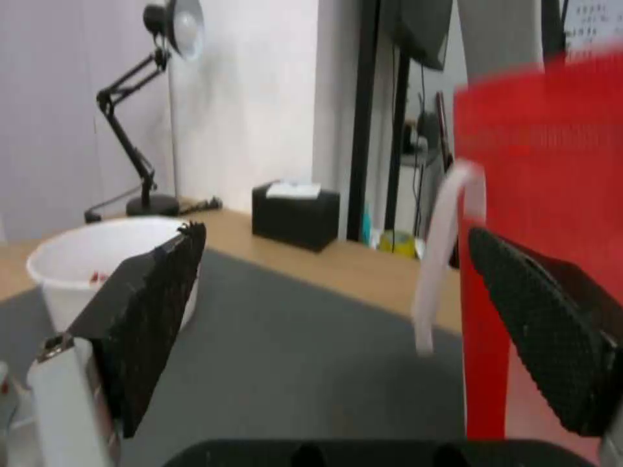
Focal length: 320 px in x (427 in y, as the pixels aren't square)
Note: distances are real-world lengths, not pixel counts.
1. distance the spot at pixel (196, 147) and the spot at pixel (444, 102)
2325 mm
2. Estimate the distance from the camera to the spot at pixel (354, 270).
709 mm
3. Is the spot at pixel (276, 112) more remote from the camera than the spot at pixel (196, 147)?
no
